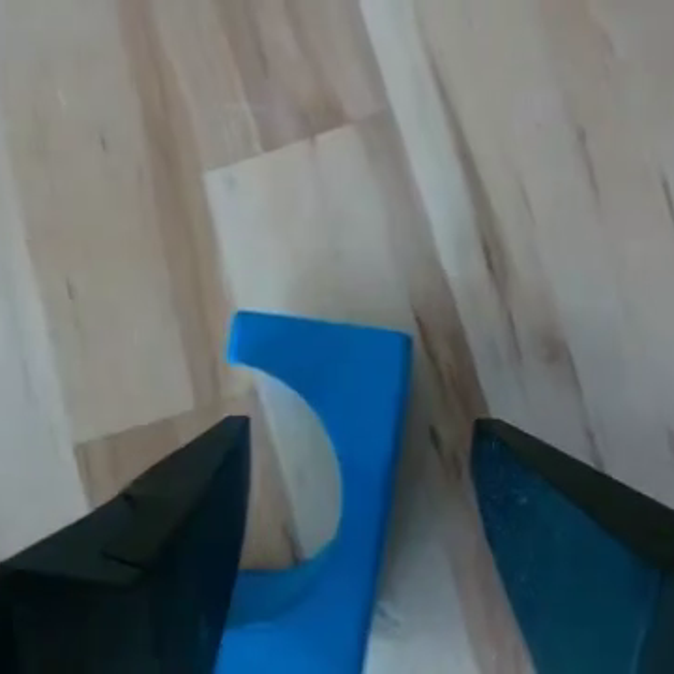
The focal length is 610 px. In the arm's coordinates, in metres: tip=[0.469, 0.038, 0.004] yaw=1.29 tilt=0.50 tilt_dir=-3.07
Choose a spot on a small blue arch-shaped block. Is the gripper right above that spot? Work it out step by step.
Small blue arch-shaped block: pixel (298, 628)
Where the gripper would land: (373, 448)
Error right in the image: about -0.010 m
Error up in the image: about -0.026 m
Image right, in the arm's axes = (cos(yaw), sin(yaw)) = (cos(1.29), sin(1.29)) = (0.277, 0.961)
Image up, in the arm's axes = (-sin(yaw), cos(yaw)) = (-0.961, 0.277)
Move = error right * image right + error up * image up = -0.010 * (0.277, 0.961) + (-0.026) * (-0.961, 0.277) = (0.022, -0.017) m
Goal = tip + move = (0.469, 0.038) + (0.022, -0.017) = (0.491, 0.021) m
Distance to move = sqrt(0.022^2 + (-0.017)^2) = 0.028 m
Lined up (within 0.02 m)? 0.028 >= 0.02, so no
